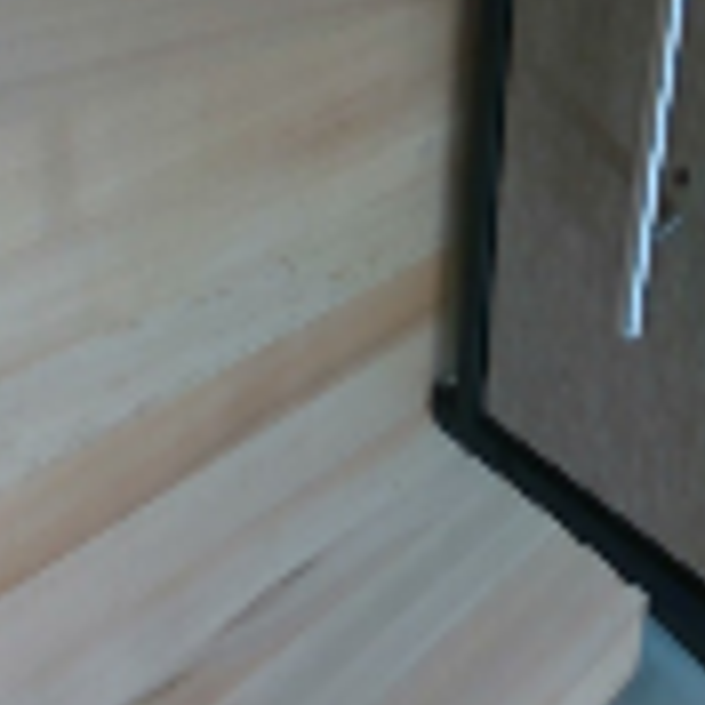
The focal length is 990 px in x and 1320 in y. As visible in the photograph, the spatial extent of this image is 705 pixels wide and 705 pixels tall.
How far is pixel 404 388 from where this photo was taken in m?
0.601

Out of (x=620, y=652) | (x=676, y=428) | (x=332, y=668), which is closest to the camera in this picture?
(x=676, y=428)

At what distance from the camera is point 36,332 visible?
433mm

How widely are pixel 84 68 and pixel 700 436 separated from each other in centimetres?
30.9

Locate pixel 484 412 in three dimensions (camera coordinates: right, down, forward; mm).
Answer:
(78, 26, 583)

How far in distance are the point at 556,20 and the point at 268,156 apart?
0.502 feet

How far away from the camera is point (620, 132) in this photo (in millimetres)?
476

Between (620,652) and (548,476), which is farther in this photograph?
(620,652)

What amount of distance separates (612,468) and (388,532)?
158mm

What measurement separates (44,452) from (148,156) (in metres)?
0.111

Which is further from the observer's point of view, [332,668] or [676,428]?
[332,668]

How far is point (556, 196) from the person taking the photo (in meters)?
0.514

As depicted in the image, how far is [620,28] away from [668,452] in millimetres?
156

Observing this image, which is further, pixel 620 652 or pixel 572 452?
pixel 620 652

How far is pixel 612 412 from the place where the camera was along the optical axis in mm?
512

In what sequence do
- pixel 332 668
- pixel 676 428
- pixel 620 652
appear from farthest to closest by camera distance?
1. pixel 620 652
2. pixel 332 668
3. pixel 676 428

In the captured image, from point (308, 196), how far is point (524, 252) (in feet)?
0.397

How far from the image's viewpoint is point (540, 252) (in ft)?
1.735

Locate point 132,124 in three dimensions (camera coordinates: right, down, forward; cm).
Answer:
(-9.8, -7.6, 43.9)

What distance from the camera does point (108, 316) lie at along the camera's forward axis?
45.5cm

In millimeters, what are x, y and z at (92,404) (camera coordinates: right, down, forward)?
(-121, 18, 461)

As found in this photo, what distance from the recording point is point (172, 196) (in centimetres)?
46.3

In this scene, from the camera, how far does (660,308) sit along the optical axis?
478 millimetres
